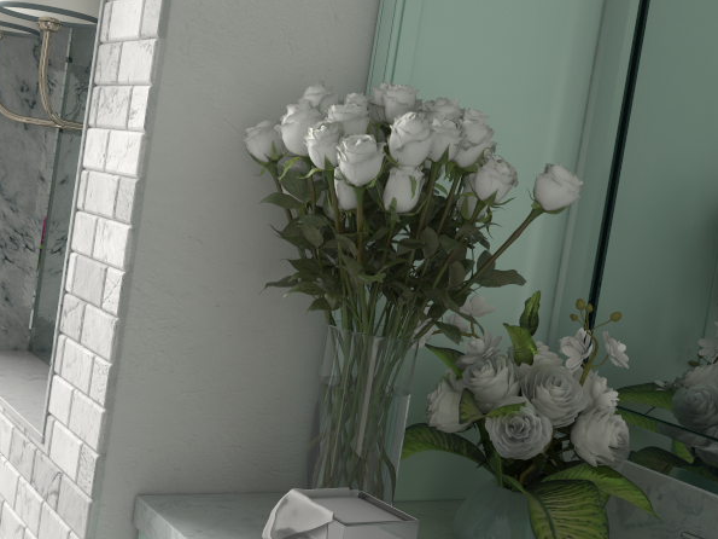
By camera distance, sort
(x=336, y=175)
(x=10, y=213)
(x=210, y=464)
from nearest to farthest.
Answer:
(x=336, y=175)
(x=210, y=464)
(x=10, y=213)

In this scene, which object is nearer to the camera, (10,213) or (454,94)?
(454,94)

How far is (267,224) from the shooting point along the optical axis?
5.34 feet

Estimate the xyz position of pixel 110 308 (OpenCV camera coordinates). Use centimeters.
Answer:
(-36, 6, 153)

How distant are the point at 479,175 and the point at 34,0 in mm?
821

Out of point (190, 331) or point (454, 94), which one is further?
point (454, 94)

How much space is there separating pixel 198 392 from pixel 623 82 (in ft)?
2.85

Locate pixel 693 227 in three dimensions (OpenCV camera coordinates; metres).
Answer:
(0.51, -0.06, 1.69)

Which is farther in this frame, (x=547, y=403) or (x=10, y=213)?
(x=10, y=213)

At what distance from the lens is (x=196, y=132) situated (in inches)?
60.5

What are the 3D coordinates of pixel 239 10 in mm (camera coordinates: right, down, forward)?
(-175, -379, 1549)

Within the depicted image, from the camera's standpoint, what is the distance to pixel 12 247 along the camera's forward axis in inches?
91.9

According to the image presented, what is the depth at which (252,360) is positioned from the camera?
1.65 metres

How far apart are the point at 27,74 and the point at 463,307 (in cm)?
121

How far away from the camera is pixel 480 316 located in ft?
5.39

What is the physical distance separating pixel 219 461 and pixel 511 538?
45cm

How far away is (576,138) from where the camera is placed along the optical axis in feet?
6.16

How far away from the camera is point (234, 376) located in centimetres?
163

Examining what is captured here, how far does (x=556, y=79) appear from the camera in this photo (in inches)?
72.1

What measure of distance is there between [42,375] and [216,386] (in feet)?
2.29

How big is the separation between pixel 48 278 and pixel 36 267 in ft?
0.22

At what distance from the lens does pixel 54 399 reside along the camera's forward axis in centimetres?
169

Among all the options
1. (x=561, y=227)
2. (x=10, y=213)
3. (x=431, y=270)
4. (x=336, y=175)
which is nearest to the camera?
(x=336, y=175)
